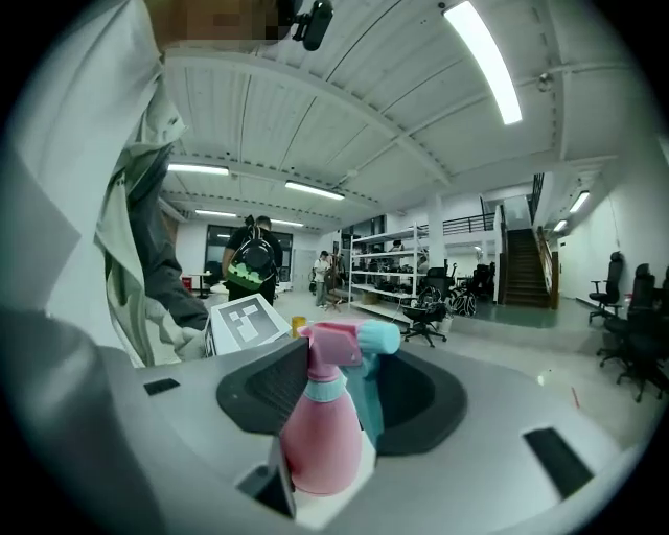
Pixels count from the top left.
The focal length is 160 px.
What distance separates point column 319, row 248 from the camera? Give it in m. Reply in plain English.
Measured from the camera, point column 319, row 248 is 5.167 metres away.
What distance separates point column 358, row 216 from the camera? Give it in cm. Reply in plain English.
Looking through the camera, point column 358, row 216 is about 444.5 centimetres away.
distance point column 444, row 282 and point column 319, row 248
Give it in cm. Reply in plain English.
The vector from point column 444, row 282 to point column 319, row 248 has a length of 382.1 centimetres.
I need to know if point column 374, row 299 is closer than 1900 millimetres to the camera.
no
